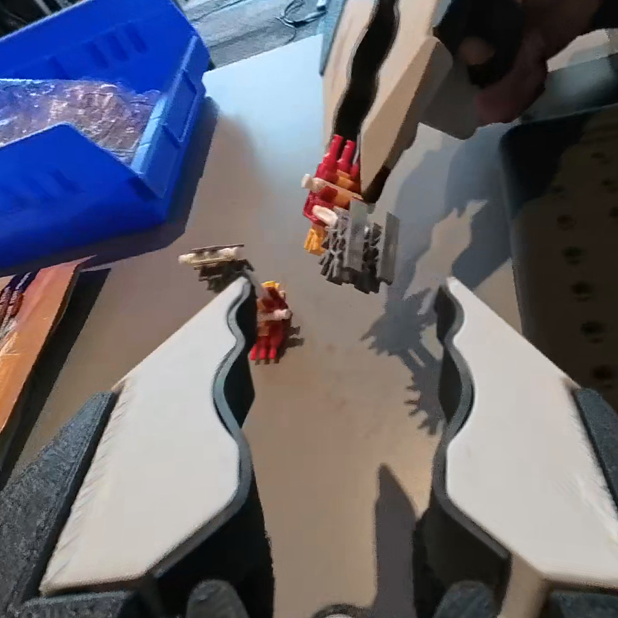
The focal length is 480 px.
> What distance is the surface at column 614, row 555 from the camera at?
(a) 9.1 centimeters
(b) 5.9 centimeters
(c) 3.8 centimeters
(b)
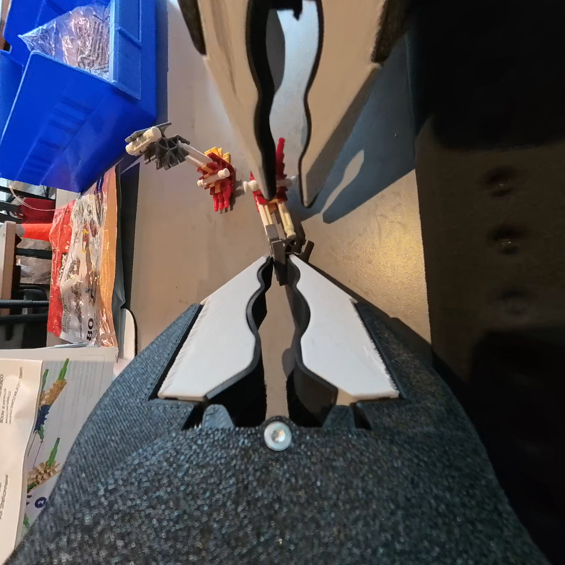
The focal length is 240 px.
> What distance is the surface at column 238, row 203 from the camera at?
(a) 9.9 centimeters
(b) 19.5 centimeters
(b)
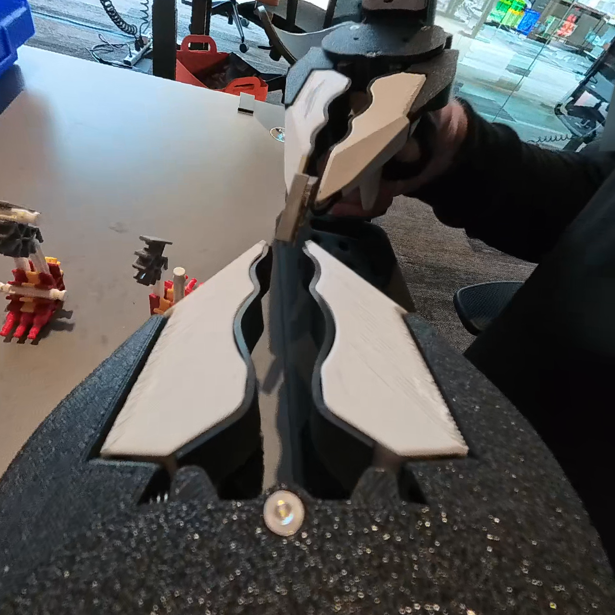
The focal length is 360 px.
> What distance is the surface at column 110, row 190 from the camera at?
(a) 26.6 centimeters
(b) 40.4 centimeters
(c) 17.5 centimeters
(a)
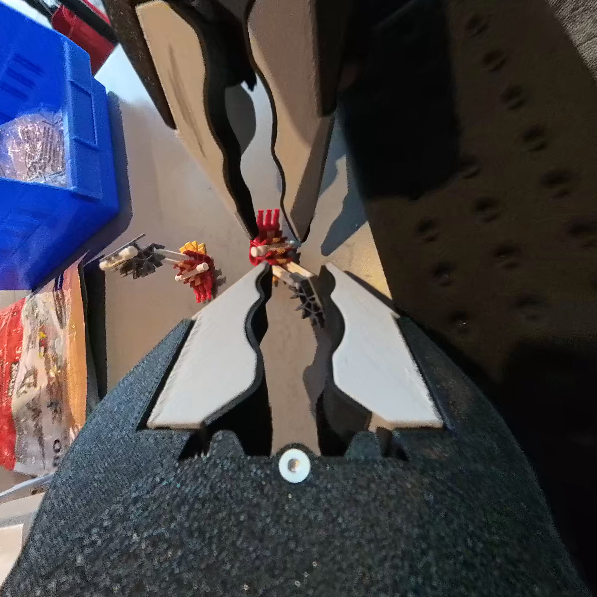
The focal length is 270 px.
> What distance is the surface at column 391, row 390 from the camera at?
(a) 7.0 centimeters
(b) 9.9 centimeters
(a)
